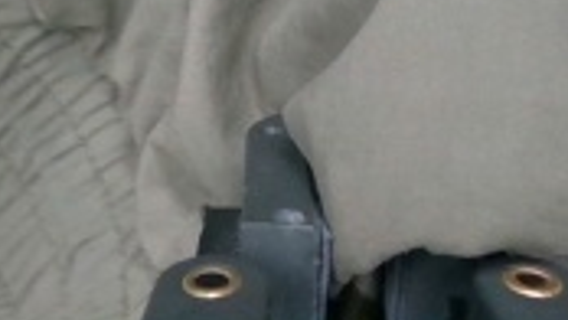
What is the distance between the camera and point (334, 213), in cm? Answer in JSON. -> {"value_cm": 8.5}
What is the distance between the camera and point (207, 308), in cm? Answer in JSON. -> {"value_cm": 6.8}
What is the distance between the camera and point (435, 86), in cm? Answer in JSON. -> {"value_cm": 8.0}
What is the distance between the camera and point (501, 161), in cm? Answer in JSON. -> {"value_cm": 7.6}
